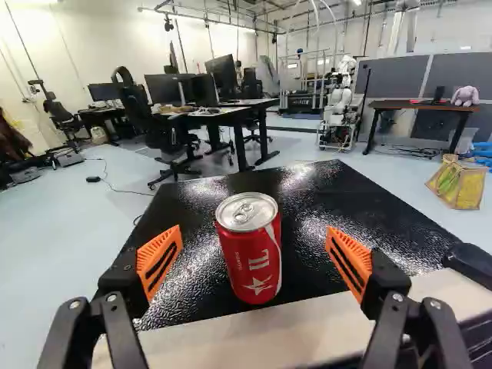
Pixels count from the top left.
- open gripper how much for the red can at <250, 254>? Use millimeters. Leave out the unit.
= 52
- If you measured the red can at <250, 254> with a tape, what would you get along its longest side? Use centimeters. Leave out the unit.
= 11.5
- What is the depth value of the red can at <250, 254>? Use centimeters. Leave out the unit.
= 15.3
